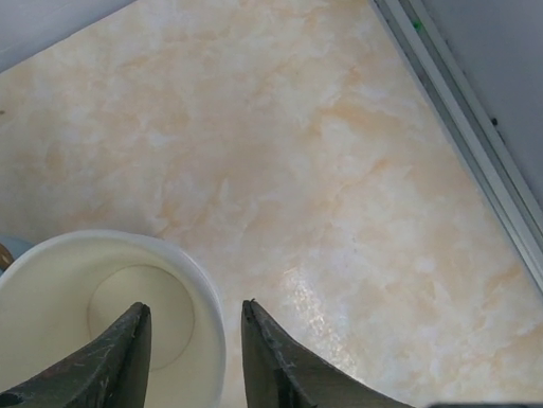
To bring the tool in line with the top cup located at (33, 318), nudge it left.
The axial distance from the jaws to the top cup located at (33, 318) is 0.022 meters.
